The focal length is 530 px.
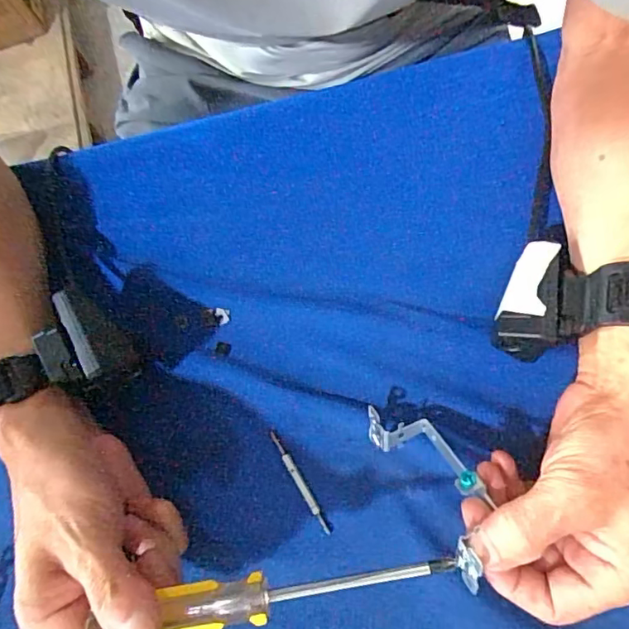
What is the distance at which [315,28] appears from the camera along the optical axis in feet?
1.169

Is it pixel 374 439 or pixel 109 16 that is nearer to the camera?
pixel 374 439

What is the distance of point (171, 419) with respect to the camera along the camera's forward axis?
33.0 cm

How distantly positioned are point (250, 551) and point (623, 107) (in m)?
0.342

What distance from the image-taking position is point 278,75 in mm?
503

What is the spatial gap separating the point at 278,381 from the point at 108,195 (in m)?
0.203

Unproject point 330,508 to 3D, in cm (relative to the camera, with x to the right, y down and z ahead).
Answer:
(1.0, 12.0, 32.4)

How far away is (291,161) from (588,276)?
0.285 metres

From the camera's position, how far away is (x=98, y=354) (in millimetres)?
312

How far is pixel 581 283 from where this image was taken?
298 mm

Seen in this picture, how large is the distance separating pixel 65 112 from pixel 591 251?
1.231 metres

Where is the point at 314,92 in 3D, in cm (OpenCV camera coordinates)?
(0.0, -21.7, 51.4)

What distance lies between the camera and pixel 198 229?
0.431 meters

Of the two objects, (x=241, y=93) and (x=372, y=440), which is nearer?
(x=372, y=440)

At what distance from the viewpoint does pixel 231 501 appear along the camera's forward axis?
0.325 m

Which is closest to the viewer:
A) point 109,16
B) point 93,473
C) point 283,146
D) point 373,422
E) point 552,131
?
point 93,473

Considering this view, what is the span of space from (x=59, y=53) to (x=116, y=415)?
4.087 ft

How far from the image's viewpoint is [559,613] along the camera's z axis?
0.244 m

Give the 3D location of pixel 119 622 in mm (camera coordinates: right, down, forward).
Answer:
(-84, 133, 227)

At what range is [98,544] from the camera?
9.58 inches

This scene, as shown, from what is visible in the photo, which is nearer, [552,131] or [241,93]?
[552,131]

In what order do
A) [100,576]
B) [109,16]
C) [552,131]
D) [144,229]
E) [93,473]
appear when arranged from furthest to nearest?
1. [109,16]
2. [144,229]
3. [552,131]
4. [93,473]
5. [100,576]

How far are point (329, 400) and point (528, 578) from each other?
14.8cm
